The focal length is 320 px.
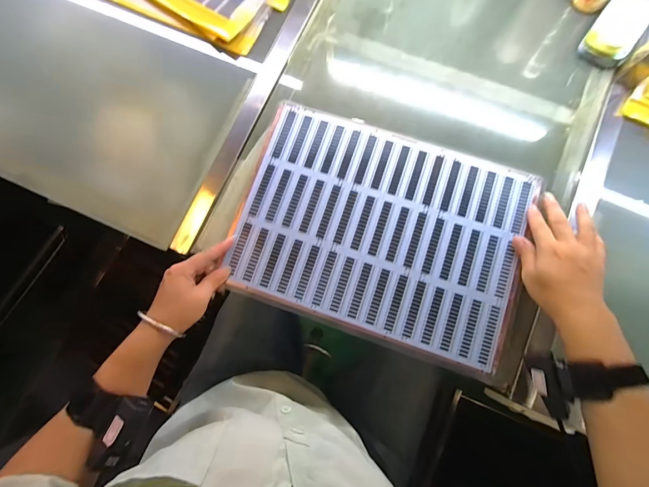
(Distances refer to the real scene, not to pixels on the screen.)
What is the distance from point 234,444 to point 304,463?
0.201 ft

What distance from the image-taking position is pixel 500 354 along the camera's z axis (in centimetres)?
42.7

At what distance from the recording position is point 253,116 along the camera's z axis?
49.1cm

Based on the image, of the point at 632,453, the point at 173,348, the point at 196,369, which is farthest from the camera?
the point at 173,348

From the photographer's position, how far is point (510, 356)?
0.43m

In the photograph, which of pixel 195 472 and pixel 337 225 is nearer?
pixel 195 472

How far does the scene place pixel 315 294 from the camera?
0.45 metres

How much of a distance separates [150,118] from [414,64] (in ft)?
1.46

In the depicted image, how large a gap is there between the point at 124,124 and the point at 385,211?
0.46 meters

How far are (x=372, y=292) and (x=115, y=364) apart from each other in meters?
0.32

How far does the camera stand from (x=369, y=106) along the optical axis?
0.50 metres

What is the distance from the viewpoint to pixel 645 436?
286mm

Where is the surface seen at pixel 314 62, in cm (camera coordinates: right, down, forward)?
(-1.6, -29.0, 51.4)

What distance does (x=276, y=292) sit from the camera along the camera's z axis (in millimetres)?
445

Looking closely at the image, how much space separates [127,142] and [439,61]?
532mm

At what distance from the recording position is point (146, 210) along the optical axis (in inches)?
19.54

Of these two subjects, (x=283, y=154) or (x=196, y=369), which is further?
(x=196, y=369)

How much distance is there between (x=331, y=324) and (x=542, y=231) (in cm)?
30.4

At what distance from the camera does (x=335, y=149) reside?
18.98 inches

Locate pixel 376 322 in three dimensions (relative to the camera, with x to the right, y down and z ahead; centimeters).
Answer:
(7.1, 10.7, 43.6)

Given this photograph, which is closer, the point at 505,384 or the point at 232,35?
the point at 505,384

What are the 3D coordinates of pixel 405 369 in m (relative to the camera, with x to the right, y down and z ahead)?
(0.139, 0.216, 0.549)

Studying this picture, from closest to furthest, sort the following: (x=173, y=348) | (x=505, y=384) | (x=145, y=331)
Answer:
(x=145, y=331)
(x=505, y=384)
(x=173, y=348)
